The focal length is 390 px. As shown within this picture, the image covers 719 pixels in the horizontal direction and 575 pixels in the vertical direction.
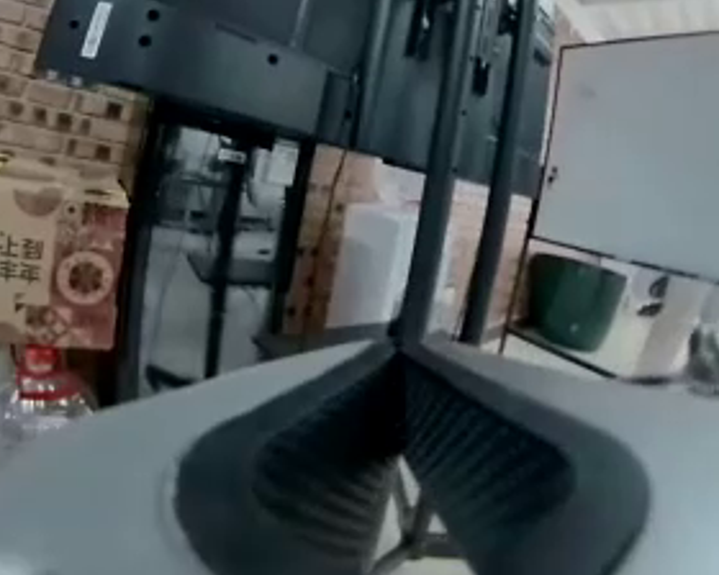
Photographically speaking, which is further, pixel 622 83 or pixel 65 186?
pixel 622 83

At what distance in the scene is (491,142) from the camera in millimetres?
749

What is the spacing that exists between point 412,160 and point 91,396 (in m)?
0.797

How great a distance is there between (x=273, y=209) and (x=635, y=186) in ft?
4.056

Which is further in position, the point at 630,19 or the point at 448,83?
the point at 630,19

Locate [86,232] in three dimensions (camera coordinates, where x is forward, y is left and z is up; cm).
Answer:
(61.8, 48.6, 6.9)

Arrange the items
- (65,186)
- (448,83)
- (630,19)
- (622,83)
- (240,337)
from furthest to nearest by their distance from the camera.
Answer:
1. (630,19)
2. (622,83)
3. (240,337)
4. (65,186)
5. (448,83)

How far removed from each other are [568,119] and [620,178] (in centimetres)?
34.2

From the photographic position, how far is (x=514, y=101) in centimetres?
63.8

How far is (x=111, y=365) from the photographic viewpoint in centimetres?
75.6

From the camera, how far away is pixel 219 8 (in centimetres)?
35.8

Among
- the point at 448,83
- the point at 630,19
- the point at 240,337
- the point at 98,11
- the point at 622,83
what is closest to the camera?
the point at 98,11

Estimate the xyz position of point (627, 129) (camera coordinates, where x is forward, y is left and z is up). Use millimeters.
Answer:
(1164, -1003, 522)

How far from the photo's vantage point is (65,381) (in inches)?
25.37

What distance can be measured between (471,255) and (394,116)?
163.0cm

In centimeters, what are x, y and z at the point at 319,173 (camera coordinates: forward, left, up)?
(131.8, 14.4, 39.5)

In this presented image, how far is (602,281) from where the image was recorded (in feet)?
7.673

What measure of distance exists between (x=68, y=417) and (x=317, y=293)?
95.6 cm

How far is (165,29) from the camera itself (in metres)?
0.317

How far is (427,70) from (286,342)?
55.2 centimetres

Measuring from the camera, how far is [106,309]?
2.267ft

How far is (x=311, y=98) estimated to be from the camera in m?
0.447

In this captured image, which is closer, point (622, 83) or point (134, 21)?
point (134, 21)
